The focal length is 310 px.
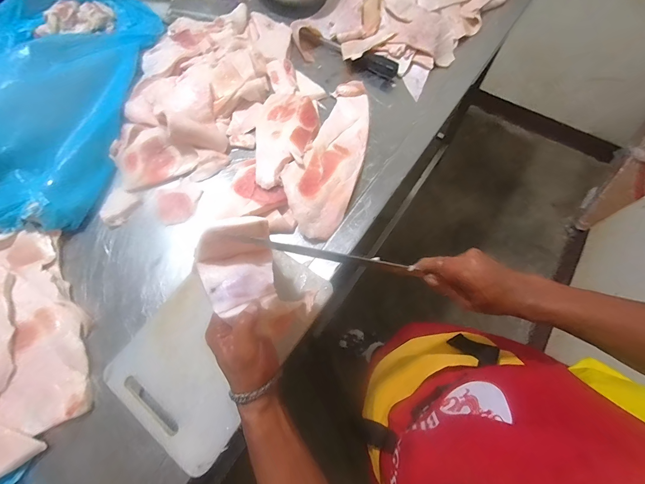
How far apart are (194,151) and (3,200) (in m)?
0.337

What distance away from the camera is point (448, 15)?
2.557 ft

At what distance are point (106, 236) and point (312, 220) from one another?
41.2 centimetres

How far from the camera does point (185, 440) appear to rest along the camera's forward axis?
18.22 inches

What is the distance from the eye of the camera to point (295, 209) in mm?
572

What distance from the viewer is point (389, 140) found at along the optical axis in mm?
686

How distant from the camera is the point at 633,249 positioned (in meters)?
1.155

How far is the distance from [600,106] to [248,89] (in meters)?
1.653

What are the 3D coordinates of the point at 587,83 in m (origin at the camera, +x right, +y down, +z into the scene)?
(1.195, -0.712, 1.385)

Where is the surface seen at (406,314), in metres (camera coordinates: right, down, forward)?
(0.333, 0.287, 1.214)

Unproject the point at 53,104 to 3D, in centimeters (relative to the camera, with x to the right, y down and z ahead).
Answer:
(-50.5, -25.7, 57.6)

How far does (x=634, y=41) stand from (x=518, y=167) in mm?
592

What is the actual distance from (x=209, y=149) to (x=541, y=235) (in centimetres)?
153.0

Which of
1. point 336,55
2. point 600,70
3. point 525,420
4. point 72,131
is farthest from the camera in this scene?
point 600,70

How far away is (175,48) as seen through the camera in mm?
704

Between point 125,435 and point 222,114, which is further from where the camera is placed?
point 222,114

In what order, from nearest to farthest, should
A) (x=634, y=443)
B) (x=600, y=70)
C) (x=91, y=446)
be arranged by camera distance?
(x=634, y=443) < (x=91, y=446) < (x=600, y=70)

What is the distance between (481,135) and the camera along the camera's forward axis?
1627 mm

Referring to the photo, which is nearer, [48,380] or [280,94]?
[48,380]

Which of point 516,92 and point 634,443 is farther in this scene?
point 516,92

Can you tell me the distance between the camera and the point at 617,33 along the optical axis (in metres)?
1.183

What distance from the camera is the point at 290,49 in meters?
0.777

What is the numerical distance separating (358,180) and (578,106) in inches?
59.61
